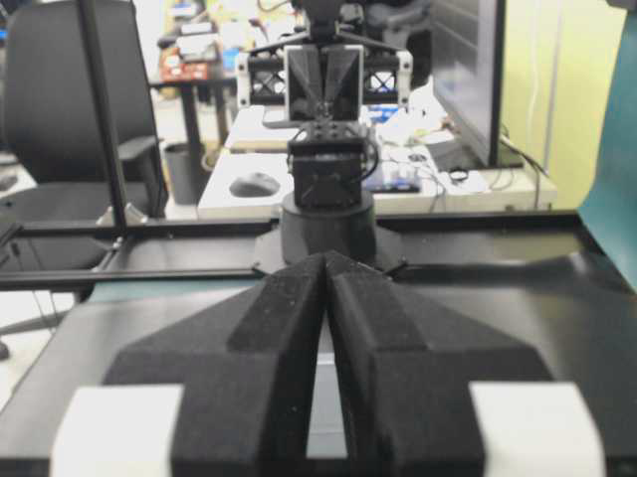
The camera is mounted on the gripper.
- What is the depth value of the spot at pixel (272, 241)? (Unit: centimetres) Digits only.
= 84.1
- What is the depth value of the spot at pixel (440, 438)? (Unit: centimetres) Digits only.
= 7.5
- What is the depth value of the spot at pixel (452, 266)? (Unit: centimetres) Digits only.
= 80.9
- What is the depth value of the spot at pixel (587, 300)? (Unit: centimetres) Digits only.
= 74.0
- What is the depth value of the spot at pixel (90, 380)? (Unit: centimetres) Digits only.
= 64.0
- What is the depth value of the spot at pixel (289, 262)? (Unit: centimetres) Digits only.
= 79.4
